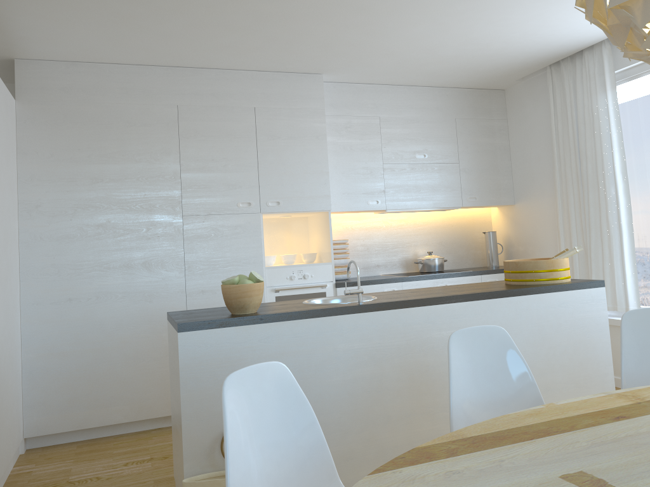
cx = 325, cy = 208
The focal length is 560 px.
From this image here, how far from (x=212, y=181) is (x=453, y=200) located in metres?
2.28

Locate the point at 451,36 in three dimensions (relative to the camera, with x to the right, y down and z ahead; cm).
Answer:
(91, -124, 405)

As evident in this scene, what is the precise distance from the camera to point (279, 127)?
4.56 meters

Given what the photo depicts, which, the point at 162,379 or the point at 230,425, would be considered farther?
the point at 162,379

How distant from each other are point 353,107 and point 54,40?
2441 millimetres

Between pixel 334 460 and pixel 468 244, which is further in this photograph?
pixel 468 244

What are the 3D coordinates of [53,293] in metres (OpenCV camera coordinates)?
(-1.88, 0.59, 3.89)

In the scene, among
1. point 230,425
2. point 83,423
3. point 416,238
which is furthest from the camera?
point 416,238

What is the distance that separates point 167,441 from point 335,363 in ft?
5.95

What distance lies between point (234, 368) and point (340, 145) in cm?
281

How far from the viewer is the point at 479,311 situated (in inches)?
116

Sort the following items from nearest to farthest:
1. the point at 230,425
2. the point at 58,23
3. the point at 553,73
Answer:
the point at 230,425, the point at 58,23, the point at 553,73

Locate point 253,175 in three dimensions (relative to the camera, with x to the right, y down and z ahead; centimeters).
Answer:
(-57, -25, 445)

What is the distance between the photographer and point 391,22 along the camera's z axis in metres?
3.73

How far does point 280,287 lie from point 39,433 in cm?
193

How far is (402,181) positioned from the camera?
202 inches

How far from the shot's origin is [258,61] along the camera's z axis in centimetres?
433

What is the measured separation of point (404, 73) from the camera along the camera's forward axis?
487 cm

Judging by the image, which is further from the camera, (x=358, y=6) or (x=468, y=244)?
(x=468, y=244)

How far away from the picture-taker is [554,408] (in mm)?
1630

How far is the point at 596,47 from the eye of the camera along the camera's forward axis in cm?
445

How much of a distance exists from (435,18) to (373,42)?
0.53 meters

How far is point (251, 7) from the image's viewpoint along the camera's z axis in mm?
3375
